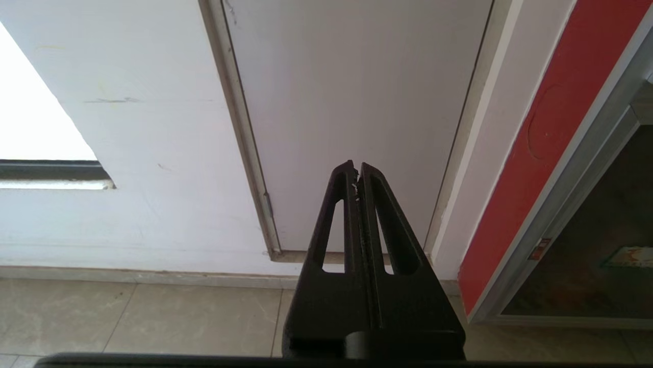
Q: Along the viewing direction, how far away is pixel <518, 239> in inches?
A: 29.0 inches
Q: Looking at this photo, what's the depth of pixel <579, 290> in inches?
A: 34.5 inches
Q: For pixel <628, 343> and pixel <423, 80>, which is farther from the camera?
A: Pixel <628, 343>
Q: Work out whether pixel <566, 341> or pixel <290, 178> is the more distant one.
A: Pixel <566, 341>
